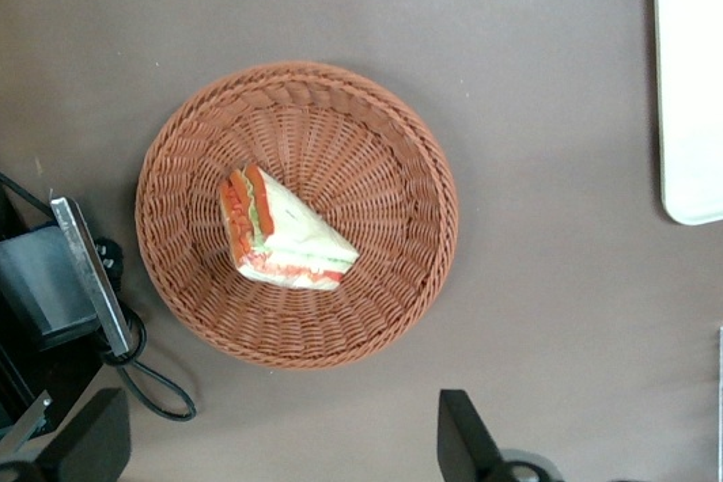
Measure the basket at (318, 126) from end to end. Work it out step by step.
Actual span ≈ 29.3 cm
Edge pixels: (136, 215), (457, 215)
Apparent span = 457 - 136 = 321 px
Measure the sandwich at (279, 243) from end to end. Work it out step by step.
Actual span ≈ 13.8 cm
Edge pixels: (219, 191), (331, 288)
Apparent span = sqrt((331 - 219)^2 + (288 - 191)^2) = 148 px
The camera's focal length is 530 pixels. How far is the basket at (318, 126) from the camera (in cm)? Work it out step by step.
Depth = focal length * actual span / apparent span = 530 * 29.3 / 321 = 48.4 cm
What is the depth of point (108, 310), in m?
0.426
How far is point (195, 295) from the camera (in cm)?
51.9
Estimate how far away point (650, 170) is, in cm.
52.4
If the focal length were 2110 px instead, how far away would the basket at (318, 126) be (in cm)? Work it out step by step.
Depth = focal length * actual span / apparent span = 2110 * 29.3 / 321 = 192.6 cm
